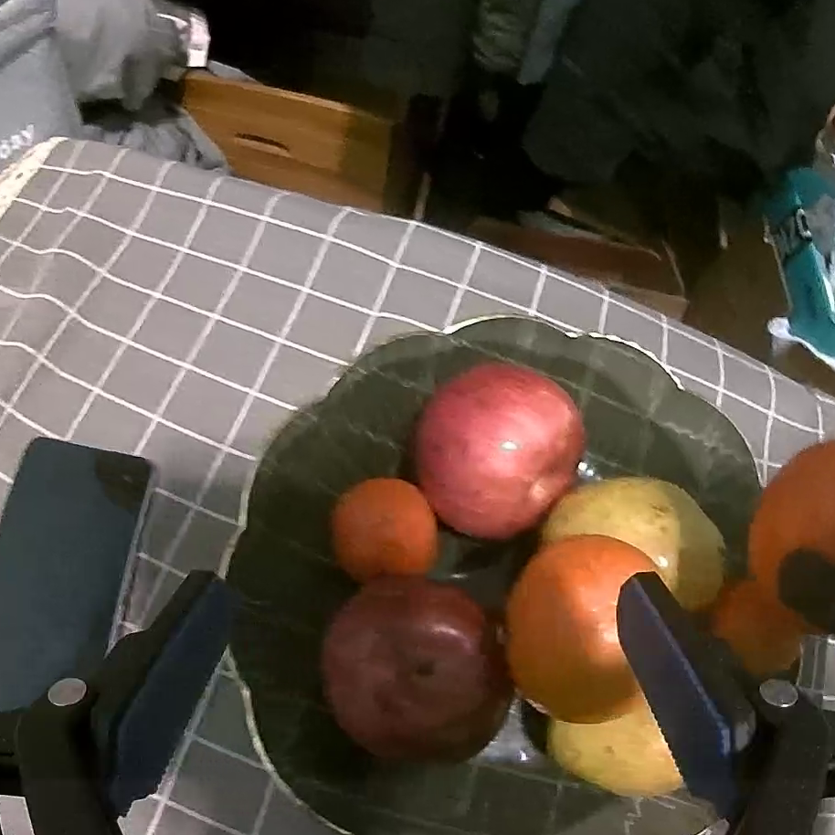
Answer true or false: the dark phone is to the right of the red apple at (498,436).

false

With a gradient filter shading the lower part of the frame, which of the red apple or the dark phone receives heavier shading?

the dark phone

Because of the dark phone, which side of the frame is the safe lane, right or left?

right

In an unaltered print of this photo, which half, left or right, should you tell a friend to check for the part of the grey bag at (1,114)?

left

